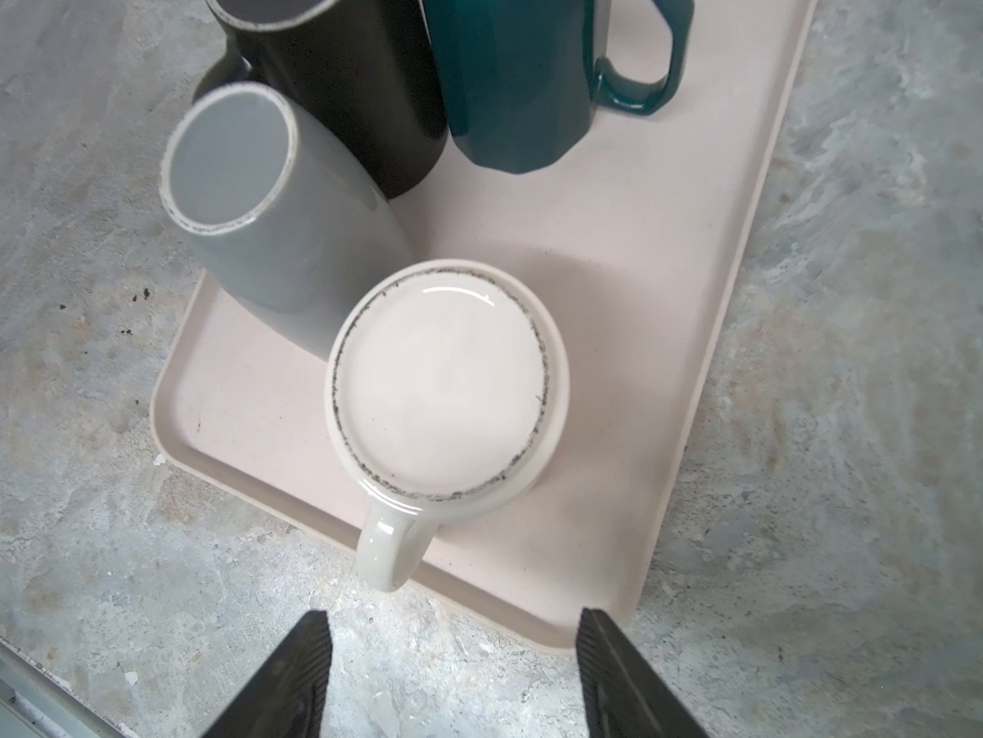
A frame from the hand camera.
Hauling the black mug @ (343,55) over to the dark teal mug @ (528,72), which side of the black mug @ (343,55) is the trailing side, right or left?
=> Left
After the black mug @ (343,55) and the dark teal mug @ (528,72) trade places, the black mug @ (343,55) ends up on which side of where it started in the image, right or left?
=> Right
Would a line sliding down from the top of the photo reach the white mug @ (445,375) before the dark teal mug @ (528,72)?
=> No
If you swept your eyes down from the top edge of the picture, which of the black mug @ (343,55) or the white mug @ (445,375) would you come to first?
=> The black mug
